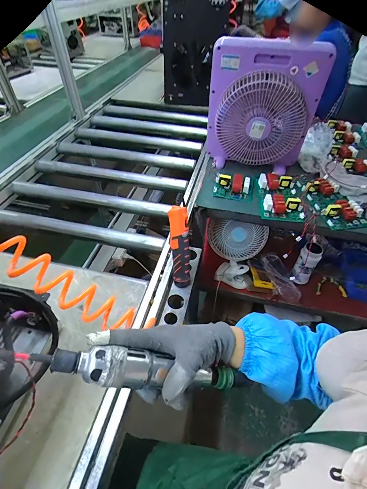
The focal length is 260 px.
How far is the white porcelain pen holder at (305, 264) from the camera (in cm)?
104.5
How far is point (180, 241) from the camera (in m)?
0.620
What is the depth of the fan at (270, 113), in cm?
79.3
